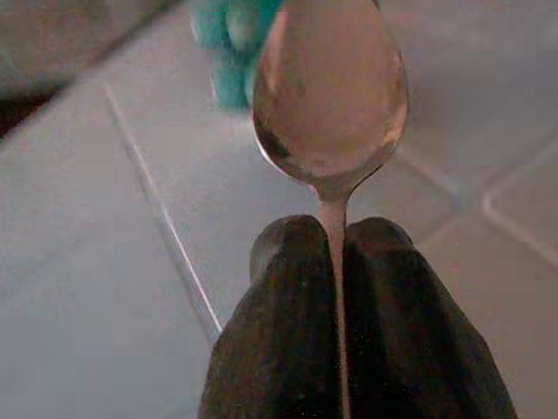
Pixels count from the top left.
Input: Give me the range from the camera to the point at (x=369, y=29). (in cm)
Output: 11.9
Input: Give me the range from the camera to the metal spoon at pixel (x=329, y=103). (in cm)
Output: 11.7
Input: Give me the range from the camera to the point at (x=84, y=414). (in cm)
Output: 14.7
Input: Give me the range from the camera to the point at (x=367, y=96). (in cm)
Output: 11.8
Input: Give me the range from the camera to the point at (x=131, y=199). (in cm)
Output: 23.9
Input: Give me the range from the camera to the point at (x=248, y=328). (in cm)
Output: 6.5
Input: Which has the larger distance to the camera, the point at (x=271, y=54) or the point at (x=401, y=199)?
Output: point at (x=401, y=199)
